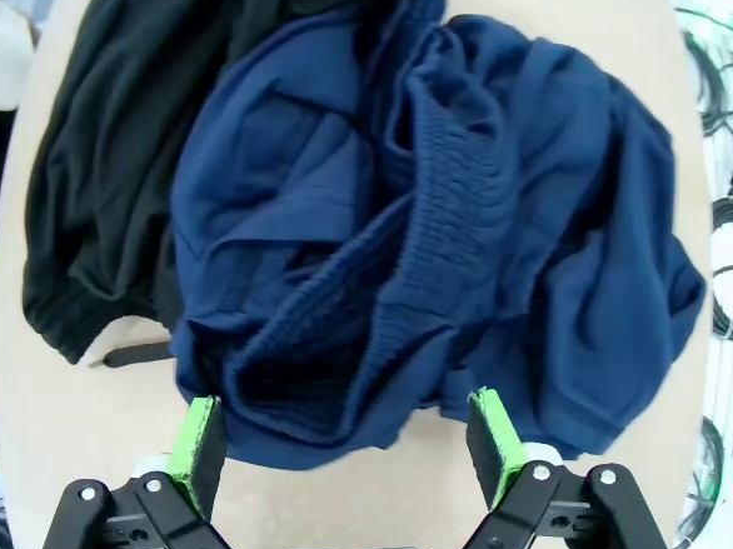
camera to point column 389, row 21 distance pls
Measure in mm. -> Approximately 188 millimetres.
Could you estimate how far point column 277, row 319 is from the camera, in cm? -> 15.3 centimetres or so.
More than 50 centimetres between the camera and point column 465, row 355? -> No.
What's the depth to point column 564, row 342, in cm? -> Close to 21.6 centimetres.
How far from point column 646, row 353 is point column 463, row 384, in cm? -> roughly 10.9 centimetres
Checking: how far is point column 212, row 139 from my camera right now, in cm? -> 16.0 centimetres, roughly.
